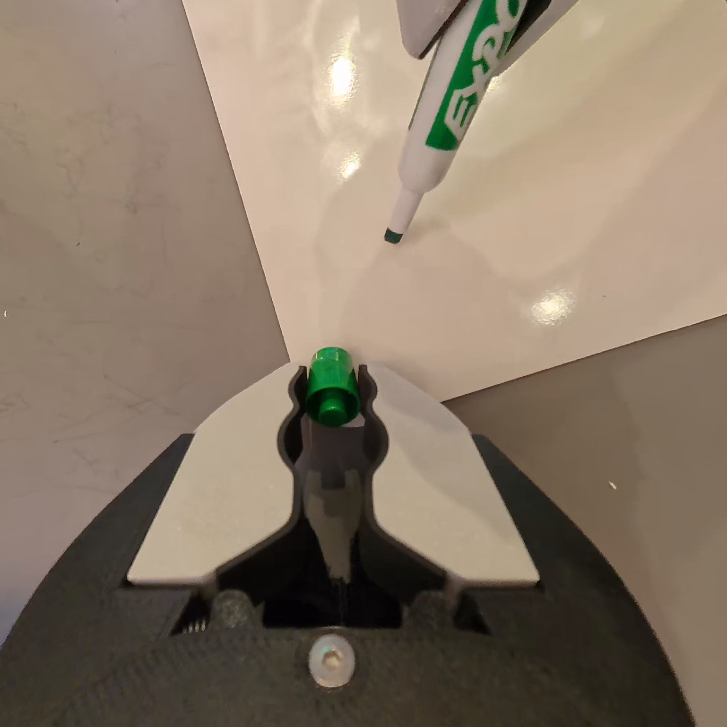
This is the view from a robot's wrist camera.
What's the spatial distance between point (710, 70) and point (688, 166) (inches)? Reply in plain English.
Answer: Measured in 3D, the distance from point (710, 70) to point (688, 166) is 1.9 in.
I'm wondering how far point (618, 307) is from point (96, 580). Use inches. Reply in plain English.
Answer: The distance from point (96, 580) to point (618, 307) is 7.3 in.
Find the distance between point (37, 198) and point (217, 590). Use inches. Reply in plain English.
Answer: The real-world distance between point (37, 198) and point (217, 590) is approximately 7.5 in.
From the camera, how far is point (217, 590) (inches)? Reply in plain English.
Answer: Relative to the camera, point (217, 590) sits at a depth of 2.2 in.
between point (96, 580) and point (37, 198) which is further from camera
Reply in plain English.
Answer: For point (96, 580) versus point (37, 198), the deeper object is point (37, 198).
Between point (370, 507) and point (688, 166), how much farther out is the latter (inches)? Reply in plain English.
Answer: Taking point (370, 507) as the reference, point (688, 166) is farther away by 4.1 in.
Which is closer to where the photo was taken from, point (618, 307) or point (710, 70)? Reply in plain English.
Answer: Measured from the camera, the closer of point (618, 307) and point (710, 70) is point (618, 307).
